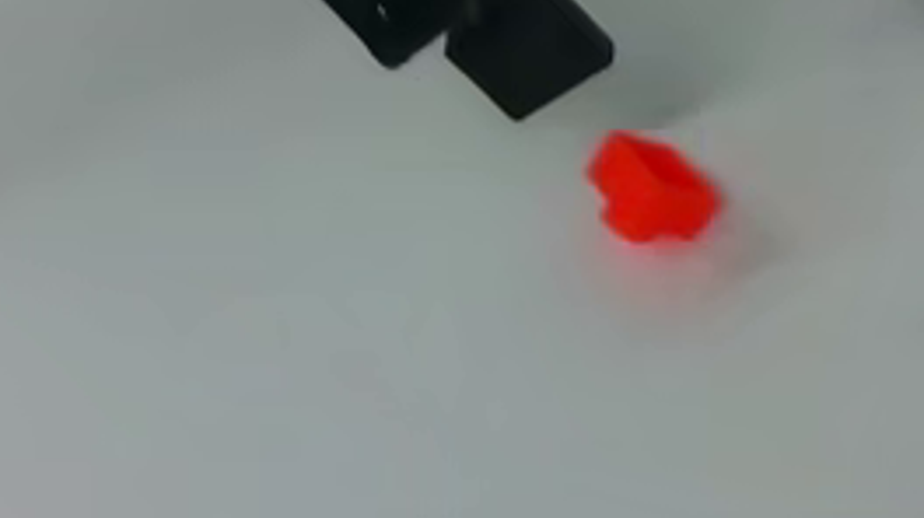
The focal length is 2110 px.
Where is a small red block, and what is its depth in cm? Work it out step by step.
Position in the image: (652, 194)
Endpoints: (600, 151), (697, 236)
Apparent size = sqrt((697 - 600)^2 + (236 - 151)^2) = 129 px
Physical size ≈ 2.2 cm
Depth = focal length * physical size / apparent size = 2110 * 2.2 / 129 = 36.0 cm
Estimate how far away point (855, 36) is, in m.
0.37
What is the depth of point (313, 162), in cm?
39.9
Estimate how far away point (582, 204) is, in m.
0.37
